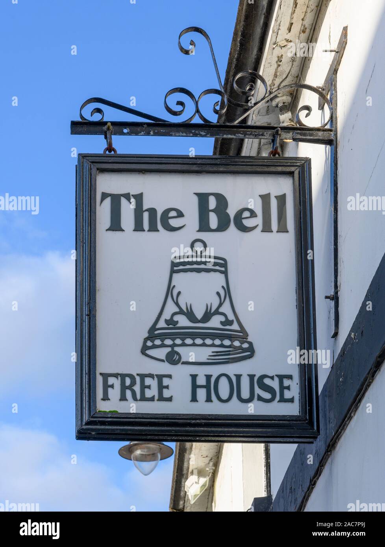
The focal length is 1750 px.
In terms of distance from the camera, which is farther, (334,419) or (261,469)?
(261,469)

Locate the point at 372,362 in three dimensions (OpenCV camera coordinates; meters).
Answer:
(0.72, 0.35, 7.00)

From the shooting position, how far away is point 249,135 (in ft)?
29.6

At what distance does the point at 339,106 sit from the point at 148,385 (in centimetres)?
232

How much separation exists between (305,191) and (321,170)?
180 cm

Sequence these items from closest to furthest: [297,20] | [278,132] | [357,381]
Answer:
[357,381]
[278,132]
[297,20]

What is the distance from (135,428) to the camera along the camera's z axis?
7.52 metres

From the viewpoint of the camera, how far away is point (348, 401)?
7758 millimetres

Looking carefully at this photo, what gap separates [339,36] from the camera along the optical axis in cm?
965

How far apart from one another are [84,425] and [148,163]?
1615 millimetres

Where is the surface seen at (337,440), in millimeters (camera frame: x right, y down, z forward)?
(686, 790, 8297)

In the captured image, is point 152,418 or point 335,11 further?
point 335,11

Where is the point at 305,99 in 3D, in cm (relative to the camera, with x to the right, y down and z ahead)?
(74, -114, 1151)

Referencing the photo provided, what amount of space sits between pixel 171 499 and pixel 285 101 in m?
11.2

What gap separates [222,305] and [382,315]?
1.38m

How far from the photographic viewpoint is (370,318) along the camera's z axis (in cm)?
722

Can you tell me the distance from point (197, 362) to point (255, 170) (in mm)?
1205

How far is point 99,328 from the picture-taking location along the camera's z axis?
26.2 feet

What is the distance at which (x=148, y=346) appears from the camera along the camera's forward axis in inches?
311

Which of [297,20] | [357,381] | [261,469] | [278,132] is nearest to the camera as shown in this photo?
[357,381]

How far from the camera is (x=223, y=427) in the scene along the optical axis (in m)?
7.55

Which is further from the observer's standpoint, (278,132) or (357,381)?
(278,132)

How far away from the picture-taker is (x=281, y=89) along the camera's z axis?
9.04m
